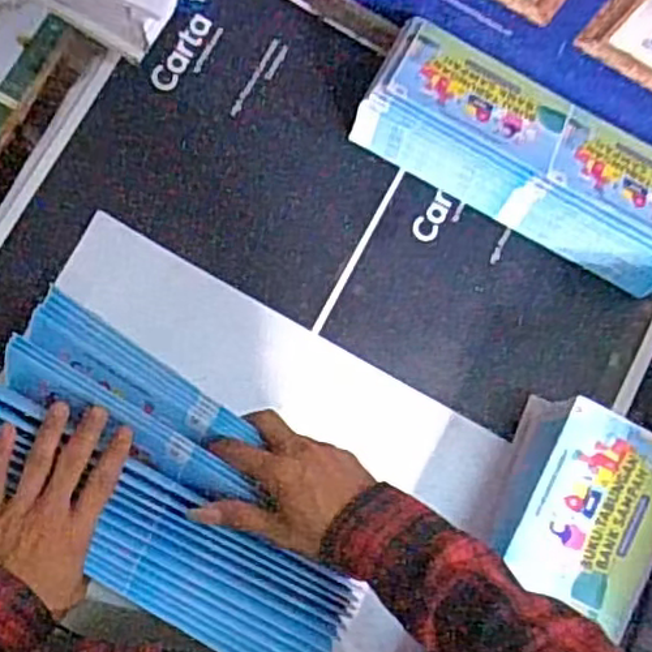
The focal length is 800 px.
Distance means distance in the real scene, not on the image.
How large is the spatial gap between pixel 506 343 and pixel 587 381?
82 mm

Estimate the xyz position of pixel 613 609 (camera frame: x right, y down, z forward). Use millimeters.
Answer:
(234, 233, 656)

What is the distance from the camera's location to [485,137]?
730 millimetres

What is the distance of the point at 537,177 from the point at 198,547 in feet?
1.402

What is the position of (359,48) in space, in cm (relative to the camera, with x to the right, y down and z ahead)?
(2.8, -25.7, 80.5)

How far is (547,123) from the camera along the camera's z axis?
0.764 m

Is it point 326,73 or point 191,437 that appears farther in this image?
point 326,73

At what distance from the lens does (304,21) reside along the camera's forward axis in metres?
0.803

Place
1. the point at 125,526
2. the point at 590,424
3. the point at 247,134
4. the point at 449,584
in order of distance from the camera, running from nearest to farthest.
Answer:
the point at 449,584 → the point at 125,526 → the point at 590,424 → the point at 247,134

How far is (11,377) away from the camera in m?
0.564

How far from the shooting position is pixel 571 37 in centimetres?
73.7

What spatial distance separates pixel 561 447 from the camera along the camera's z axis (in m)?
0.676

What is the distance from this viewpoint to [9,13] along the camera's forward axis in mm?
703

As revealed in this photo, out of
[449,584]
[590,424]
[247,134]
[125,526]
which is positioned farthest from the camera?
[247,134]

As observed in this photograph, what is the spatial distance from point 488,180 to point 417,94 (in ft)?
0.321

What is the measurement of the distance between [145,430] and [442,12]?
466 millimetres

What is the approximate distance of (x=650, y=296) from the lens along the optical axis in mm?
787

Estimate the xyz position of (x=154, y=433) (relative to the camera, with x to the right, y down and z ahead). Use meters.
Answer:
(-0.125, 0.079, 0.567)

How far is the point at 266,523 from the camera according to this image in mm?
534

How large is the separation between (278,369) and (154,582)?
0.231m

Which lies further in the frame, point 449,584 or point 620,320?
point 620,320

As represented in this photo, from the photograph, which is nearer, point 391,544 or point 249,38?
point 391,544

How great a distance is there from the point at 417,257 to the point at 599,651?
1.347 ft
